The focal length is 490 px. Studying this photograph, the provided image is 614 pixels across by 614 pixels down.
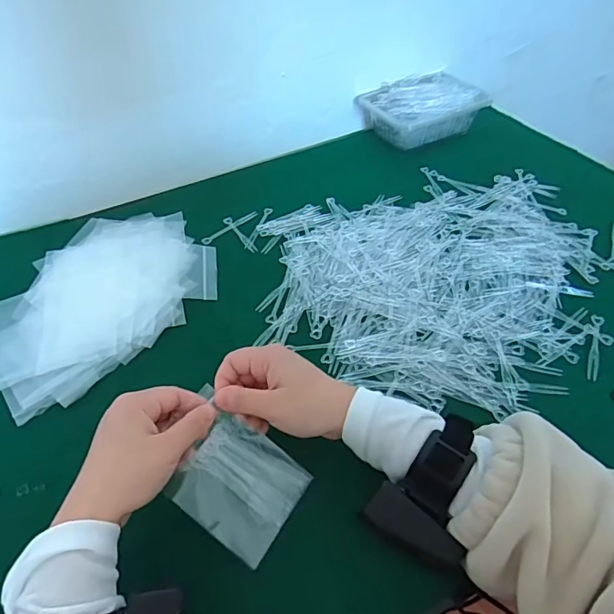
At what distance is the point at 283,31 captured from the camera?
0.66 m

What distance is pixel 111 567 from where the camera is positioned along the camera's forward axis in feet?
1.00

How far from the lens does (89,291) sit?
54.1 cm

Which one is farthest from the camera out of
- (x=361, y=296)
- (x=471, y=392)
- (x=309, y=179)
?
(x=309, y=179)

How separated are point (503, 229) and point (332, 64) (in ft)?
1.15

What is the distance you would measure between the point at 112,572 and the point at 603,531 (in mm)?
305

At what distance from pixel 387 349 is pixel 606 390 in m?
0.20

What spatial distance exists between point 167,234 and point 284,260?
0.490ft

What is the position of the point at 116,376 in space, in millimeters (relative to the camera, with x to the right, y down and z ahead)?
(-188, 69, 480)

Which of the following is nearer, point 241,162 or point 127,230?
point 127,230

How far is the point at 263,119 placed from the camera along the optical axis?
71.6cm

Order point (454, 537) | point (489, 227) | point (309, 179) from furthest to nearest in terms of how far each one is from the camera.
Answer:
point (309, 179) → point (489, 227) → point (454, 537)

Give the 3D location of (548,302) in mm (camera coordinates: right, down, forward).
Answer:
(257, -5, 516)

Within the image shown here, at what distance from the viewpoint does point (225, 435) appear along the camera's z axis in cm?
38.4

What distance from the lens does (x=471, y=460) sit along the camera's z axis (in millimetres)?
340

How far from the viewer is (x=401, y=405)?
0.37 m

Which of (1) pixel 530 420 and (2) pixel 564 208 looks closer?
(1) pixel 530 420

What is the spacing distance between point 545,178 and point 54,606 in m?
0.71

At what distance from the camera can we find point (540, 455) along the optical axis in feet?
1.06

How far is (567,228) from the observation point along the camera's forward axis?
587 mm

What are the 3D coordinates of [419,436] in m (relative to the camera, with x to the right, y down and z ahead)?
(0.081, 0.094, 0.352)

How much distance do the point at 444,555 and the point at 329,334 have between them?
9.22 inches

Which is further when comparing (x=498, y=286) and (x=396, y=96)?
(x=396, y=96)
